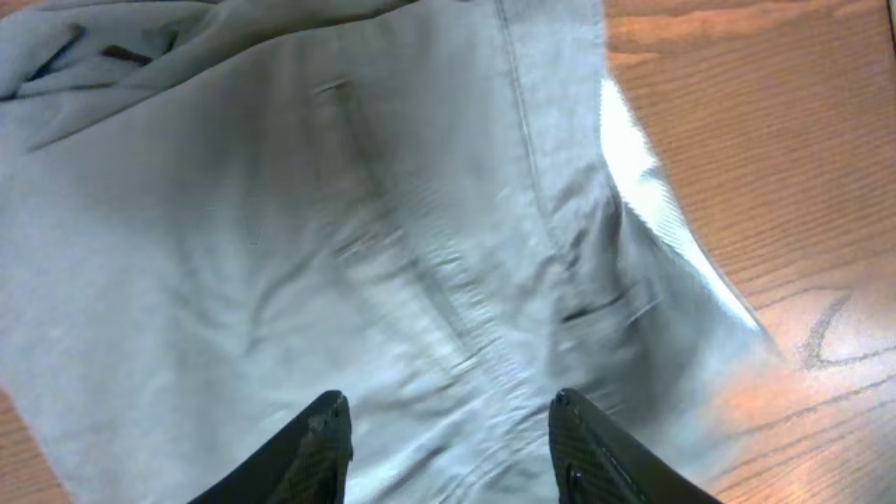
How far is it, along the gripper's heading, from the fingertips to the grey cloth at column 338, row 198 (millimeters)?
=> approx. 138 mm
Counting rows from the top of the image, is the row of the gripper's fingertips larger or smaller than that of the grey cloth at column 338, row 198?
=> larger
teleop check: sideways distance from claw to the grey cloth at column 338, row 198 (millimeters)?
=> 54 mm left
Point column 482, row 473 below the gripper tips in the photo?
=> yes
